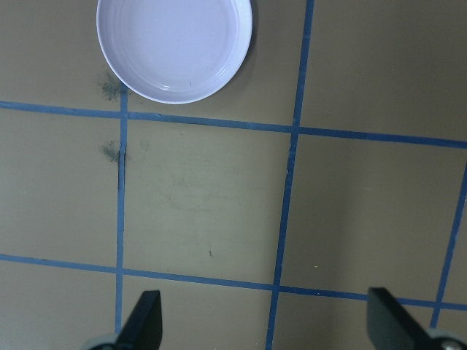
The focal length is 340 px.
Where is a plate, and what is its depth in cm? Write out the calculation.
Pixel: (174, 50)
Edge pixels: (103, 52), (246, 52)
Size in pixels = 246 - 103 = 143 px
Real size ~ 18.6 cm
Distance from the camera = focal length * real size / size in pixels = 340 * 18.6 / 143 = 44.2 cm
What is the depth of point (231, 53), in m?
0.443
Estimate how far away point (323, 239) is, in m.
0.494
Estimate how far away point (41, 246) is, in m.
0.525
